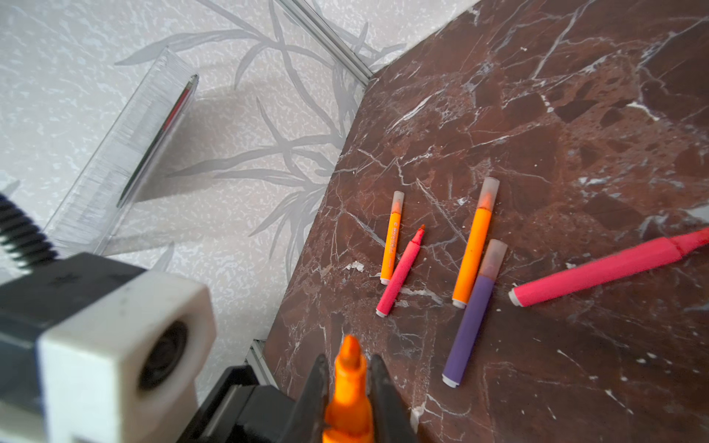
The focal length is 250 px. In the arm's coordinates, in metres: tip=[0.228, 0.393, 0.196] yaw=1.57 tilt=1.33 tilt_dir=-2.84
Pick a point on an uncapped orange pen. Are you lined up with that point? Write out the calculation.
Uncapped orange pen: at (347, 402)
Going straight down, the gripper lands at: (342, 366)
Error right in the image ≈ 0.018 m
Error up in the image ≈ -0.014 m
Image right, in the arm's axes = (cos(yaw), sin(yaw)) = (cos(1.57), sin(1.57)) = (0.001, 1.000)
Image up, in the arm's axes = (-sin(yaw), cos(yaw)) = (-1.000, 0.001)
Move = error right · image right + error up · image up = 0.018 · (0.001, 1.000) + (-0.014) · (-1.000, 0.001) = (0.014, 0.018) m
Goal = tip + move = (0.228, 0.393) + (0.014, 0.018) = (0.242, 0.411) m
Distance to move = √(0.014² + 0.018²) = 0.023 m
Lined up (within 0.02 m)? 0.023 ≥ 0.02, so no
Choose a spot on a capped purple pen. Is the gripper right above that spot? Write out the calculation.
Capped purple pen: at (473, 313)
Going straight down, the gripper lands at: (342, 366)
Error right in the image ≈ -0.017 m (measured in the arm's xy plane; from this camera angle, the point appears right of the landing spot)
Error up in the image ≈ 0.067 m
Image right, in the arm's axes = (cos(yaw), sin(yaw)) = (cos(1.57), sin(1.57)) = (0.001, 1.000)
Image up, in the arm's axes = (-sin(yaw), cos(yaw)) = (-1.000, 0.001)
Move = error right · image right + error up · image up = -0.017 · (0.001, 1.000) + 0.067 · (-1.000, 0.001) = (-0.067, -0.017) m
Goal = tip + move = (0.228, 0.393) + (-0.067, -0.017) = (0.161, 0.376) m
Distance to move = √((-0.067)² + (-0.017)²) = 0.069 m
Lined up (within 0.02 m)? 0.069 ≥ 0.02, so no
